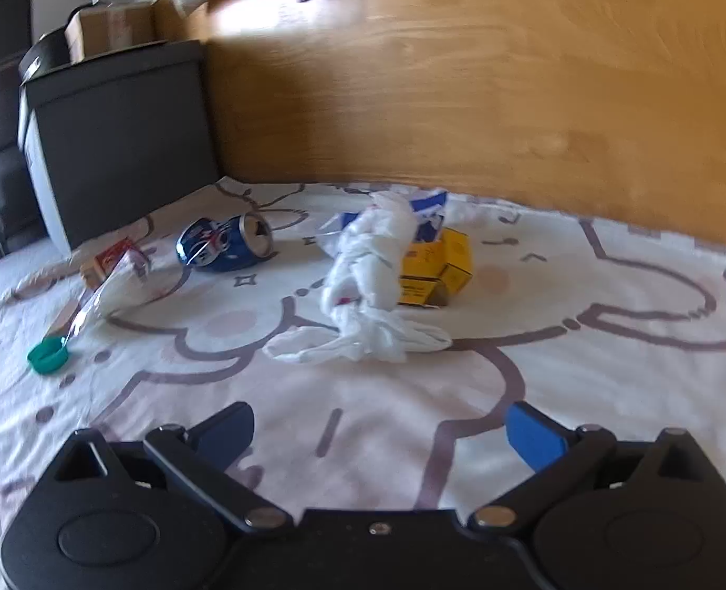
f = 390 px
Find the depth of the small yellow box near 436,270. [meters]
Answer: Looking through the camera, the small yellow box near 436,270 is about 0.287 meters away.
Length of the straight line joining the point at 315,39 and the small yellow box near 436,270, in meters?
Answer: The point at 315,39 and the small yellow box near 436,270 are 0.435 meters apart.
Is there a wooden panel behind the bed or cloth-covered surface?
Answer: Yes, a brown wooden panel runs along the back.
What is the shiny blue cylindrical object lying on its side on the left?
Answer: It is a crumpled drink can.
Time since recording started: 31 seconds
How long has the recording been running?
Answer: 31 seconds
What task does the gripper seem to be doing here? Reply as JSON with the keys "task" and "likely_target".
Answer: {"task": "picking up scattered trash-like items", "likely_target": "knotted white plastic bag"}
